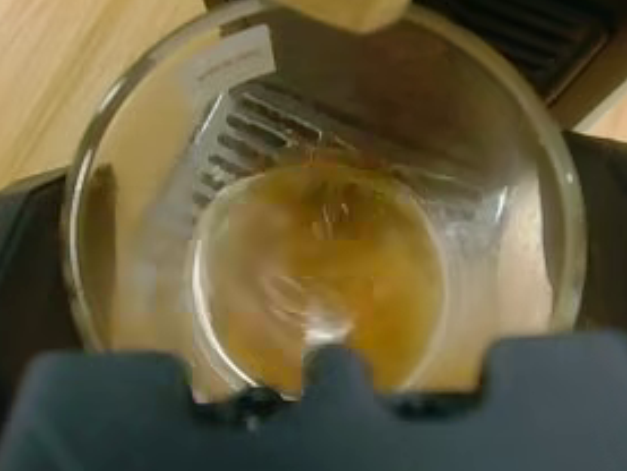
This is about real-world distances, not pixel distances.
distance between point (487, 10) and point (582, 392):
7cm
point (125, 460) depth value:
5cm
spatial distance point (578, 463) to point (125, 460):
3cm
depth to point (114, 410):
5cm
